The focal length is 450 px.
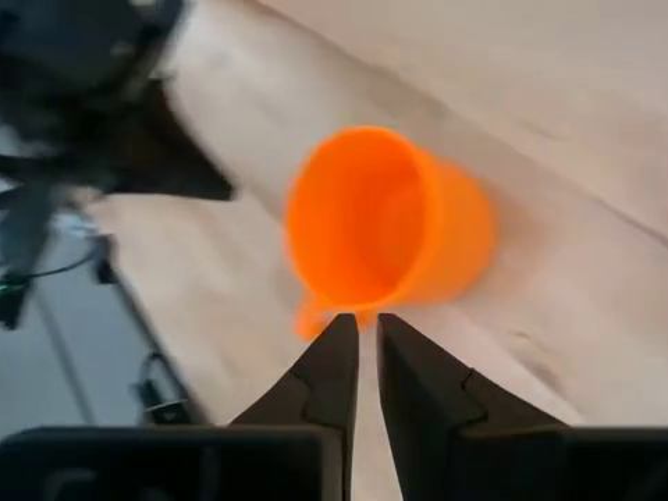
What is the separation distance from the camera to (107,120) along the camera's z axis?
0.238 m

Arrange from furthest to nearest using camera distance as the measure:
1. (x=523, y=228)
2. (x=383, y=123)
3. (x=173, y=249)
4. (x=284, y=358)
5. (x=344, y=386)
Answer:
(x=173, y=249) → (x=284, y=358) → (x=383, y=123) → (x=523, y=228) → (x=344, y=386)

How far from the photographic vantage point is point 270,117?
0.385 m

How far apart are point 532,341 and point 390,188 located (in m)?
0.118

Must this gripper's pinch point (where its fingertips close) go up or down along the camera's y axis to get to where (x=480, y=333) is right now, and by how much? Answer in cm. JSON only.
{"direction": "down", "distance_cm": 2.9}

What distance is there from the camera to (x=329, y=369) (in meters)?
0.075

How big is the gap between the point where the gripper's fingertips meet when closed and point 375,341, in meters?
0.205

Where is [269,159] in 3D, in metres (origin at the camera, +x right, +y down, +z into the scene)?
(-0.055, -0.077, 0.382)

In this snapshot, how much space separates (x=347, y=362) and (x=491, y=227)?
20.4 cm

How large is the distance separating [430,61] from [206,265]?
26.6 centimetres

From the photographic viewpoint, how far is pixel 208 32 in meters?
0.448

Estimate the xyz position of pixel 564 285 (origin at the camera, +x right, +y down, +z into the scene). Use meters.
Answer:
(0.121, 0.019, 0.238)

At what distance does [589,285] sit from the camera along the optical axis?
0.756 ft

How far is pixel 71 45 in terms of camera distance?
202 mm

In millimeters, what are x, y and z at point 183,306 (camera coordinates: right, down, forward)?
(-151, 56, 450)

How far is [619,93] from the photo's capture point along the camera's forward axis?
0.226 meters

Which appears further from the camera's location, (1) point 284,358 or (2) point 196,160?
(1) point 284,358

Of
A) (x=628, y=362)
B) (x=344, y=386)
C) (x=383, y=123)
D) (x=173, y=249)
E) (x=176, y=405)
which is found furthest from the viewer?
(x=173, y=249)

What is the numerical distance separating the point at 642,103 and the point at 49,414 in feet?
10.577

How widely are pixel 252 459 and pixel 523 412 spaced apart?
0.043 m

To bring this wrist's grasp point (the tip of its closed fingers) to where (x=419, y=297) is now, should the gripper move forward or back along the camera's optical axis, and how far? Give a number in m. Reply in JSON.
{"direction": "forward", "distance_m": 0.126}

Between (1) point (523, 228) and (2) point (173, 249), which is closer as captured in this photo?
(1) point (523, 228)

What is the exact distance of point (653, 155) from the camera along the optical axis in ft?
0.710

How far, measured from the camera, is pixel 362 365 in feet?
1.026

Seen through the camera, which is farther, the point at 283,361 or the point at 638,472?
the point at 283,361

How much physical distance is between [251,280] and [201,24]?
0.270 m

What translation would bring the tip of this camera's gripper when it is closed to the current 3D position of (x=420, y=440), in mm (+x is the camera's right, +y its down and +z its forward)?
(5, 12, -33)
